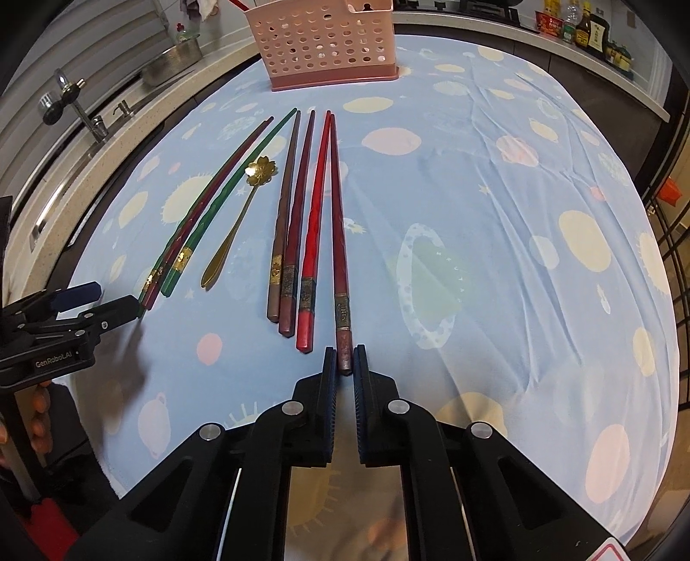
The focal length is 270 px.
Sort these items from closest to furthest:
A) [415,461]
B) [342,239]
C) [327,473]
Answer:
1. [415,461]
2. [327,473]
3. [342,239]

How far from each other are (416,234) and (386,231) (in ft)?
0.058

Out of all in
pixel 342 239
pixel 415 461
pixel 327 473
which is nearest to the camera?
pixel 415 461

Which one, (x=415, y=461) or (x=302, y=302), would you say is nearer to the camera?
(x=415, y=461)

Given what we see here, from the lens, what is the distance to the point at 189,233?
18.8cm

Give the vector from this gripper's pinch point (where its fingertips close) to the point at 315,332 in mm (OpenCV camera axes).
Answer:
(-17, -15, 4)

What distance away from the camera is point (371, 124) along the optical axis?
210 millimetres

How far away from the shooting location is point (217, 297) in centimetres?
15.4

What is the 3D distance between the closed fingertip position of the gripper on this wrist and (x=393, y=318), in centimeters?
3.2

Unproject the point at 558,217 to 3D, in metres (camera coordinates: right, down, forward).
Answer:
(0.149, -0.051, 0.140)

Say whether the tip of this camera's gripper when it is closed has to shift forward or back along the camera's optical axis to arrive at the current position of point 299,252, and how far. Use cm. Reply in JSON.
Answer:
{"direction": "forward", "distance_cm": 2.9}

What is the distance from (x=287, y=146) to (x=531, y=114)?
276 millimetres

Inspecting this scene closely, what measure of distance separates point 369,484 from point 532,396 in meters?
0.087

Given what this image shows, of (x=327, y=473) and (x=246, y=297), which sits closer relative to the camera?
(x=327, y=473)

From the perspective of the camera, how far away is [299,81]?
0.934ft

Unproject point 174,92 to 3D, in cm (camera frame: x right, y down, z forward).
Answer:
(-33.7, -38.6, 32.9)

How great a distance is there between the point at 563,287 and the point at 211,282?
0.219m

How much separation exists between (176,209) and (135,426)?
0.191 meters

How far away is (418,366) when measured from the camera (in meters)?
0.118

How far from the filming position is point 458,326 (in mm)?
123

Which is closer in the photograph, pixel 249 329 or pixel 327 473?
pixel 327 473

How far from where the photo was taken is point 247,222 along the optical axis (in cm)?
17.8

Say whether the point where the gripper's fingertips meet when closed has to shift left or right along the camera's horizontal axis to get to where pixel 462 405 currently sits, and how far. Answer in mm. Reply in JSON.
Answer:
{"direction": "right", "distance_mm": 52}

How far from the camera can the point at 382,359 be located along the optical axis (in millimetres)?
122

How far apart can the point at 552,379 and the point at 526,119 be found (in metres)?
0.264

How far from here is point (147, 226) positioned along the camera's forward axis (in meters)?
0.208

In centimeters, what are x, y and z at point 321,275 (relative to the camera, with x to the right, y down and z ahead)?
(-1.4, -0.8, 14.8)
